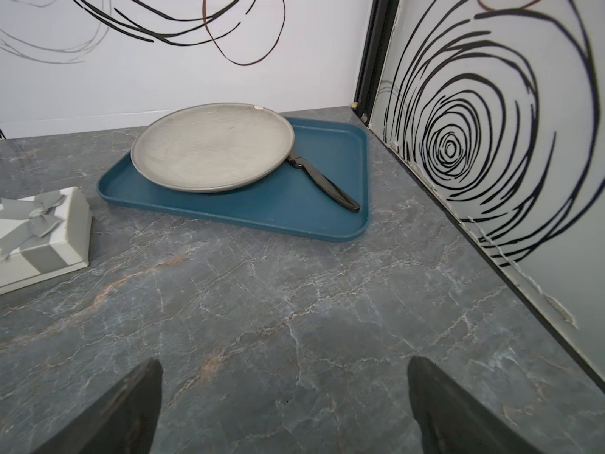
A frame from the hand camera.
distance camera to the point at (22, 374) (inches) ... 6.4
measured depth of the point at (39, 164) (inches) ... 12.4
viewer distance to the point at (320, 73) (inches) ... 17.8
